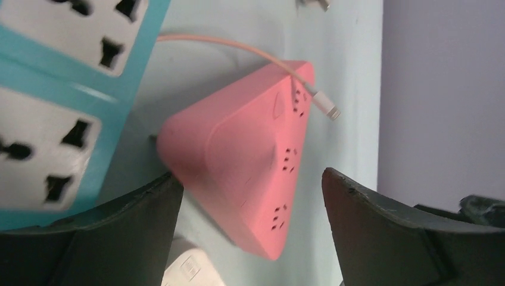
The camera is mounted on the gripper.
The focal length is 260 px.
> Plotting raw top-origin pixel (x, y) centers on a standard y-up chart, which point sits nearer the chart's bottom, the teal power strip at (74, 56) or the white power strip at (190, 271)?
the teal power strip
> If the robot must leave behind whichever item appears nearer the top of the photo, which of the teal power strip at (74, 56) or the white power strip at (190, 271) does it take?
the white power strip
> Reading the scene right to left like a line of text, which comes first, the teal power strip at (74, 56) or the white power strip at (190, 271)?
the white power strip
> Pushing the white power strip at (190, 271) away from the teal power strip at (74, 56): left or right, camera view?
right
